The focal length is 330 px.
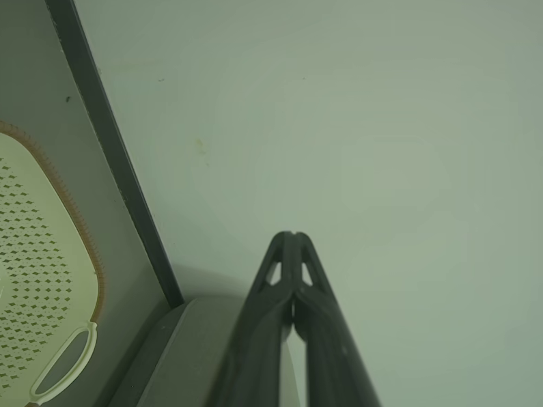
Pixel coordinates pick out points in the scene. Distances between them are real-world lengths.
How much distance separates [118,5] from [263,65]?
0.252m

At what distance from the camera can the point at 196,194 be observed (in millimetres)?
693

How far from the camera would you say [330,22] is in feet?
1.737

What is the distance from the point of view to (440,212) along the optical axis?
0.588 meters

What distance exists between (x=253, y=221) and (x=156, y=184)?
211 mm

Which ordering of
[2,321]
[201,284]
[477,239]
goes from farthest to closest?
[201,284] → [477,239] → [2,321]

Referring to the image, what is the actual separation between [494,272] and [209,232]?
1.934ft

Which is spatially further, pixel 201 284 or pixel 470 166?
pixel 201 284

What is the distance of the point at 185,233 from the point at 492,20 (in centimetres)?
65.9

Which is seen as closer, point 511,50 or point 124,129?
point 511,50

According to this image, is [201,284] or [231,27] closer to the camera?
[231,27]

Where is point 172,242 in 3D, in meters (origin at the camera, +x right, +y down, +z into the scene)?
(-0.221, 0.090, 0.752)

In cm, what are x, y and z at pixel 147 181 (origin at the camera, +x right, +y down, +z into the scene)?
(-25.3, -4.3, 69.6)

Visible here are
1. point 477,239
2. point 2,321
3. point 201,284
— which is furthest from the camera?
point 201,284

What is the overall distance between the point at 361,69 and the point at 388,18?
78mm

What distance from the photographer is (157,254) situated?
2.492ft

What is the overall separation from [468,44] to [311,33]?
234mm

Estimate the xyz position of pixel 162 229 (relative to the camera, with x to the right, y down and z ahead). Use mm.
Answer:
(-240, 59, 743)

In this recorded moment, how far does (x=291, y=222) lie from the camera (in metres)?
0.679

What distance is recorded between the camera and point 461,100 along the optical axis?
0.511 metres

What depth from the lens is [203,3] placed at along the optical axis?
1.786ft

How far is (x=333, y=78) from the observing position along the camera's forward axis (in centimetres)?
56.4

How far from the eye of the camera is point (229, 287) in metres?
0.786
